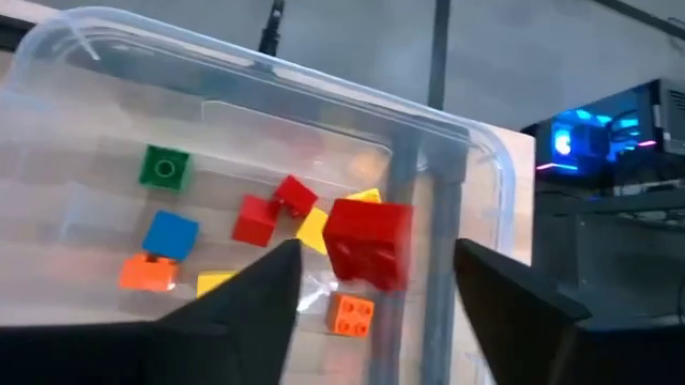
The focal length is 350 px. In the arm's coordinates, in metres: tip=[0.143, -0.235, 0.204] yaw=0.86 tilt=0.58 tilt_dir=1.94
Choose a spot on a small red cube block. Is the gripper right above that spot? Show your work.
Small red cube block: pixel (258, 217)
Spot straight below the gripper: (291, 247)
Error right in the image ≈ -0.030 m
Error up in the image ≈ 0.024 m
Image right, in the arm's axes = (cos(yaw), sin(yaw)) = (cos(0.86), sin(0.86)) = (0.652, 0.758)
Image up, in the arm's axes = (-sin(yaw), cos(yaw)) = (-0.758, 0.652)
Move = error right × image right + error up × image up = -0.030 × (0.652, 0.758) + 0.024 × (-0.758, 0.652) = (-0.038, -0.007) m
Target = tip + move = (0.143, -0.235) + (-0.038, -0.007) = (0.105, -0.242) m
Length of the move = √((-0.038)² + (-0.007)²) = 0.039 m
Lined up (within 0.02 m)? 0.039 ≥ 0.02, so no
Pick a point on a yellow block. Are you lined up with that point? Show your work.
Yellow block: pixel (310, 233)
Spot straight below the gripper: (291, 247)
Error right in the image ≈ 0.013 m
Error up in the image ≈ 0.011 m
Image right, in the arm's axes = (cos(yaw), sin(yaw)) = (cos(0.86), sin(0.86)) = (0.652, 0.758)
Image up, in the arm's axes = (-sin(yaw), cos(yaw)) = (-0.758, 0.652)
Move = error right × image right + error up × image up = 0.013 × (0.652, 0.758) + 0.011 × (-0.758, 0.652) = (0.000, 0.017) m
Target = tip + move = (0.143, -0.235) + (0.000, 0.017) = (0.143, -0.218) m
Length of the move = √(0.000² + 0.017²) = 0.017 m
Lined up (within 0.02 m)? 0.017 < 0.02, so yes
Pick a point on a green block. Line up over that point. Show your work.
Green block: pixel (167, 165)
Spot straight below the gripper: (291, 247)
Error right in the image ≈ -0.102 m
Error up in the image ≈ 0.064 m
Image right, in the arm's axes = (cos(yaw), sin(yaw)) = (cos(0.86), sin(0.86)) = (0.652, 0.758)
Image up, in the arm's axes = (-sin(yaw), cos(yaw)) = (-0.758, 0.652)
Move = error right × image right + error up × image up = -0.102 × (0.652, 0.758) + 0.064 × (-0.758, 0.652) = (-0.115, -0.036) m
Target = tip + move = (0.143, -0.235) + (-0.115, -0.036) = (0.028, -0.271) m
Length of the move = √((-0.115)² + (-0.036)²) = 0.121 m
Already lined up (within 0.02 m)? 0.121 ≥ 0.02, so no
